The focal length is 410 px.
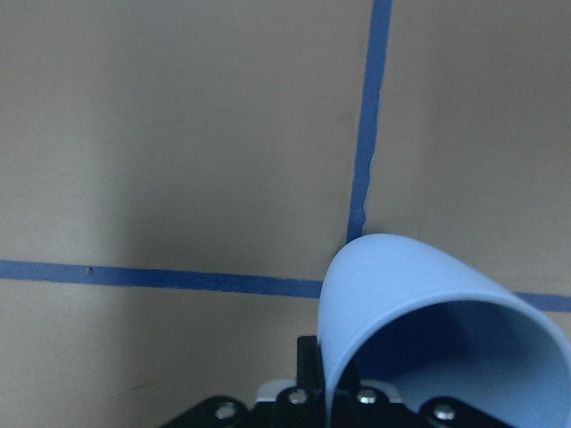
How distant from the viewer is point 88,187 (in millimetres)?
211

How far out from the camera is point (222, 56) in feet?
0.67

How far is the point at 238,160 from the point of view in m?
0.21

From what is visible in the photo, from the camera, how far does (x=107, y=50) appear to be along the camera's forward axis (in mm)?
202

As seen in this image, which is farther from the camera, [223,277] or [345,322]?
[223,277]

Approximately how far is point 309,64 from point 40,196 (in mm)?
152

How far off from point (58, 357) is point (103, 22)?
0.17m

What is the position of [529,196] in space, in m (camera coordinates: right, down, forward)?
(0.131, -0.010, 0.224)

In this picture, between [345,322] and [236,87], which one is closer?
[345,322]

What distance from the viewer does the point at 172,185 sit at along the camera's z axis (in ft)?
0.70

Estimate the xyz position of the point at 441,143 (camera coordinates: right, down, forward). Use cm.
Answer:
(8.0, -3.8, 21.7)

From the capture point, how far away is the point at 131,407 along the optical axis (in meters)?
0.23

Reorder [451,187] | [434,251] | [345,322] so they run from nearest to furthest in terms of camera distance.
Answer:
[345,322]
[434,251]
[451,187]

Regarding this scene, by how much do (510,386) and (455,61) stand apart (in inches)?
6.06

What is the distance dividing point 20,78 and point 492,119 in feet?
0.79

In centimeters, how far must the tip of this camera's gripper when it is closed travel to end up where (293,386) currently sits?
4.4

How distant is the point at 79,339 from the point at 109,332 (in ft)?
0.05

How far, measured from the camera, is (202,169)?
0.698 feet

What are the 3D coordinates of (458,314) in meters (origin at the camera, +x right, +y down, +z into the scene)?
(0.079, 0.046, 0.192)

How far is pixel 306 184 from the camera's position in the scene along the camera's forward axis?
21.7cm

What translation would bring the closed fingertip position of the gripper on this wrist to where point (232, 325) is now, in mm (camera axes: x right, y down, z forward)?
(-43, 2, 65)

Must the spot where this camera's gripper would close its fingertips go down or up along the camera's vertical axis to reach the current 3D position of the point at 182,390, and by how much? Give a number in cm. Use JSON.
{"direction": "down", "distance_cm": 4.0}

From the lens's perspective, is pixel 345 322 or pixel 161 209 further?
pixel 161 209

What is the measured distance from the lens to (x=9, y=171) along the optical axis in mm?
208

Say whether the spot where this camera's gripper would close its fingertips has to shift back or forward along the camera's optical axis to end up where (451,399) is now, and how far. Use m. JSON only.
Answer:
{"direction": "back", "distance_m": 0.052}

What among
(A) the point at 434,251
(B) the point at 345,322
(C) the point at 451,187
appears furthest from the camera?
(C) the point at 451,187

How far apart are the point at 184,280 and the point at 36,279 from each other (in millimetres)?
77
